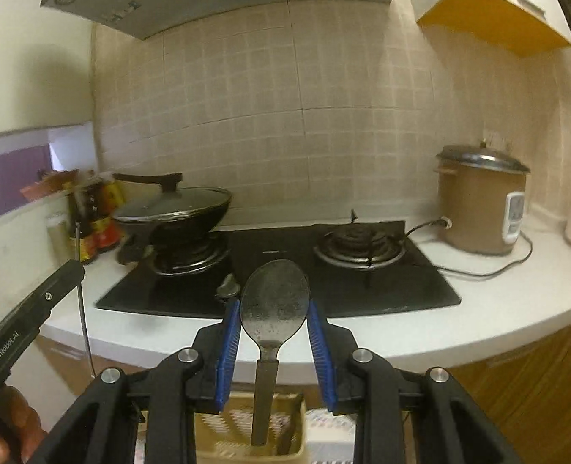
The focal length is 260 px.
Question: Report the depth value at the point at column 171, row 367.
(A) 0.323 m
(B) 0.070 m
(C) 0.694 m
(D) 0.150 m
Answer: (B)

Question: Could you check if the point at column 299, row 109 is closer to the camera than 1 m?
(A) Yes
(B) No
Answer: (A)

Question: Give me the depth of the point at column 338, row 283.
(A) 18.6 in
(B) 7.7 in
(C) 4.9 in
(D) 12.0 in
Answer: (A)

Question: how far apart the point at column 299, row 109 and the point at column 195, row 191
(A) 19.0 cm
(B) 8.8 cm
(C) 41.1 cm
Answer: (C)

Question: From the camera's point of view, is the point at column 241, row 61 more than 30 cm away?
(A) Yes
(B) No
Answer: (A)

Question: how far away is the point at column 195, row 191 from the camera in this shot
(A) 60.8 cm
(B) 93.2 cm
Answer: (A)

